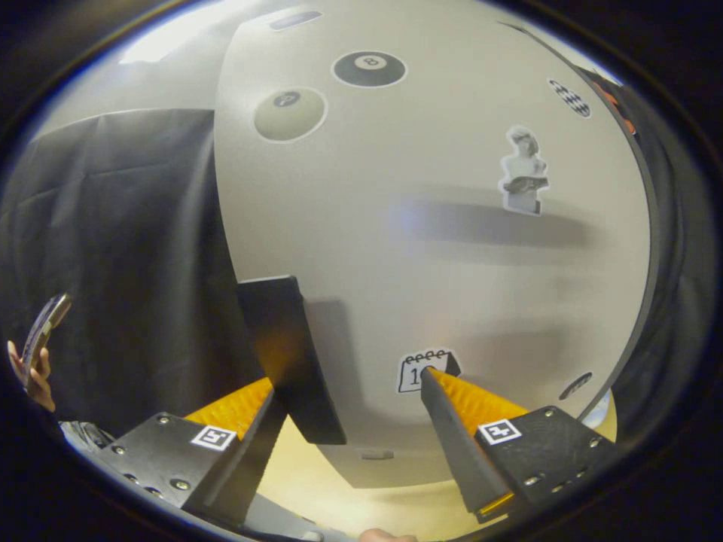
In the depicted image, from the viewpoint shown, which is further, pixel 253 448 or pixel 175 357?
pixel 175 357

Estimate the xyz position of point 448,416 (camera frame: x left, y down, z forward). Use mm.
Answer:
(-39, 74, 87)

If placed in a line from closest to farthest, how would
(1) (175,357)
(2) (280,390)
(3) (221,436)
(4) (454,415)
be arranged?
(3) (221,436), (4) (454,415), (2) (280,390), (1) (175,357)

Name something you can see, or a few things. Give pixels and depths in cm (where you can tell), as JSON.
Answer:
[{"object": "dark handle", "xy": [288, 354], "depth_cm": 10.8}, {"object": "flat black angular mount plate", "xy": [548, 448]}, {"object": "small square black-and-white marker", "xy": [213, 437], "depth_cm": 5.6}]

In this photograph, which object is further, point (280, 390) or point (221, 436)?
point (280, 390)

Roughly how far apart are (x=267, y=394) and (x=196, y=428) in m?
0.052

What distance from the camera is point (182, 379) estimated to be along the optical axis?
266 mm

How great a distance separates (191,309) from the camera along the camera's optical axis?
0.287 meters

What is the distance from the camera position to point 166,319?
0.260 m

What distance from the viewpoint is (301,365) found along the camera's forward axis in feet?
0.358

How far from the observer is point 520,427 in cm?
5.8

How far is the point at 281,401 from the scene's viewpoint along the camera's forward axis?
115mm

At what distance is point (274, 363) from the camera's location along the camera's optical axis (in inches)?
4.31

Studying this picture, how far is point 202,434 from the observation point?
56 mm

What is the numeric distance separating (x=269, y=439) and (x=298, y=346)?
57 mm

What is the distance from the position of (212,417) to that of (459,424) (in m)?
0.107

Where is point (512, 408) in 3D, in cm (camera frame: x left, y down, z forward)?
(-6.9, 7.0, 7.9)

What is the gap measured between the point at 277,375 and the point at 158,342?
11.26 inches
